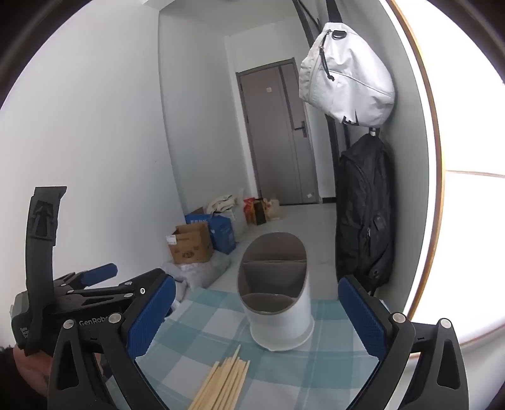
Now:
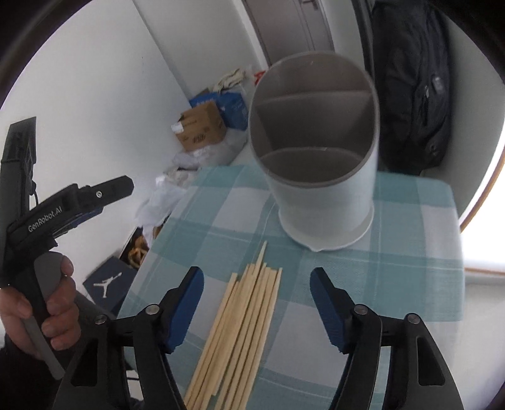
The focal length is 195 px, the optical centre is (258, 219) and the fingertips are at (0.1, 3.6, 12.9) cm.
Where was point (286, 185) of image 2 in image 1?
[253, 312]
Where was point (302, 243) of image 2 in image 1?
[263, 346]
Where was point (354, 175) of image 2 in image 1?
[290, 308]
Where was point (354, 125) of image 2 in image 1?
[296, 279]
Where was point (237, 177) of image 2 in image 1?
[222, 300]
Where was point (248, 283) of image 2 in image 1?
[226, 368]
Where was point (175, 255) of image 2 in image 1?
[171, 344]
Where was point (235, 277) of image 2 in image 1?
[217, 364]
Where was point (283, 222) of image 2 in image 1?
[252, 334]
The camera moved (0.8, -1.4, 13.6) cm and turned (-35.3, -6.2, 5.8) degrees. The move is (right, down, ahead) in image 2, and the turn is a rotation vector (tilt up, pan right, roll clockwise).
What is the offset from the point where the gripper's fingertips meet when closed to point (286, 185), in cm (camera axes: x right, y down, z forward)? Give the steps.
Match in image 1: (253, 312)
Lens distortion: small
Without the rotation = (253, 312) rotated by (35.3, 6.2, -5.8) degrees = (277, 184)
Shift in x = 277 - 286 = -9 px, too small to triangulate
Depth: about 13.9 cm
Right of the camera = (x - centre x) * depth / focal length = (286 - 258) * 13.9 / 195 = 2.0 cm
Down from the camera = (y - centre y) * depth / focal length = (185 - 219) * 13.9 / 195 = -2.4 cm
Offset = (right, down, depth) - fingertips = (2.0, -2.4, 13.9) - (0.1, 3.6, 12.9) = (1.9, -6.0, 1.0) cm
Between the fingers? no
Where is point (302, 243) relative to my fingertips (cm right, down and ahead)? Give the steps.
Match in image 1: (263, 346)
Lens distortion: too large to triangulate
Depth: about 20.1 cm
Right of the camera = (x - centre x) * depth / focal length = (302 - 258) * 20.1 / 195 = 4.5 cm
Down from the camera = (y - centre y) * depth / focal length = (243 - 219) * 20.1 / 195 = 2.5 cm
Offset = (right, down, depth) - fingertips = (4.5, 2.5, 20.1) - (0.1, 3.6, 12.9) = (4.4, -1.1, 7.2) cm
Between the fingers? no
